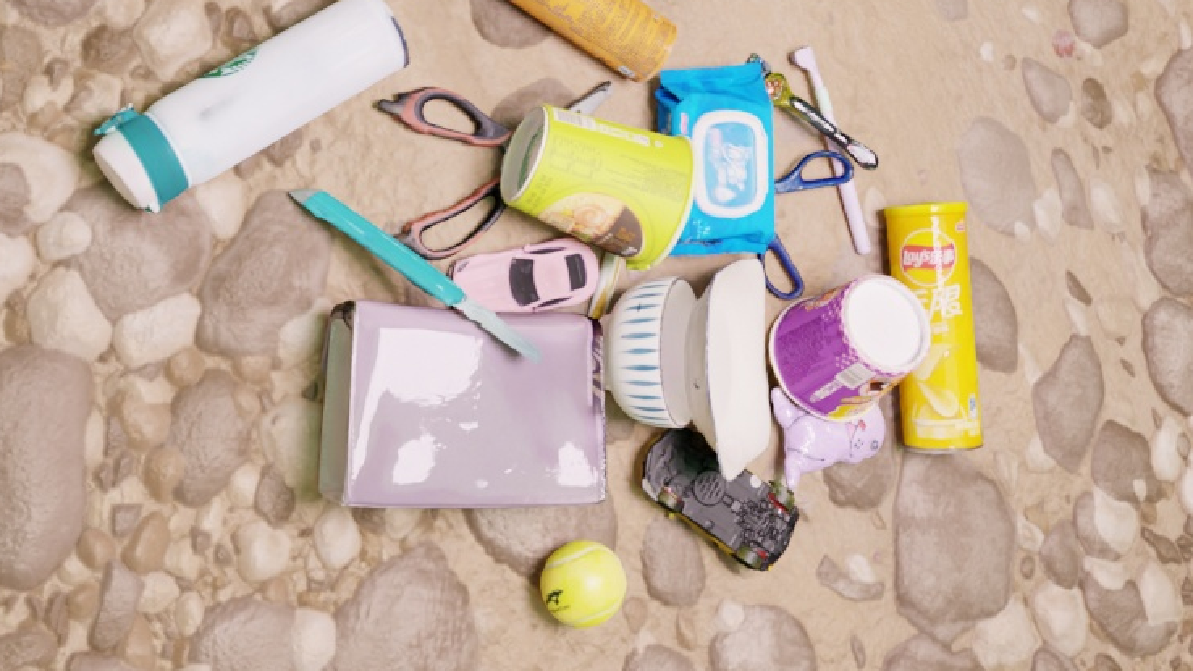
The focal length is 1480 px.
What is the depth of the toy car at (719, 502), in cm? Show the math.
Endpoints: (644, 453), (789, 542)
Physical size ~ 13.7 cm
Size in the image = sqrt((789 - 644)**2 + (542 - 453)**2) = 170 px
Depth = focal length * physical size / size in the image = 1480 * 13.7 / 170 = 119.3 cm
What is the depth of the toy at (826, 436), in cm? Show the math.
Endpoints: (775, 421), (885, 421)
Physical size ~ 9.3 cm
Size in the image = 885 - 775 = 110 px
Depth = focal length * physical size / size in the image = 1480 * 9.3 / 110 = 125.1 cm
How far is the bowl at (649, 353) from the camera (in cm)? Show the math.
Endpoints: (657, 279), (652, 427)
Physical size ~ 11.6 cm
Size in the image = sqrt((657 - 652)**2 + (427 - 279)**2) = 148 px
Depth = focal length * physical size / size in the image = 1480 * 11.6 / 148 = 116.0 cm
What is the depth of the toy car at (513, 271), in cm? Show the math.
Endpoints: (446, 272), (599, 272)
Physical size ~ 11.8 cm
Size in the image = 599 - 446 = 153 px
Depth = focal length * physical size / size in the image = 1480 * 11.8 / 153 = 114.1 cm
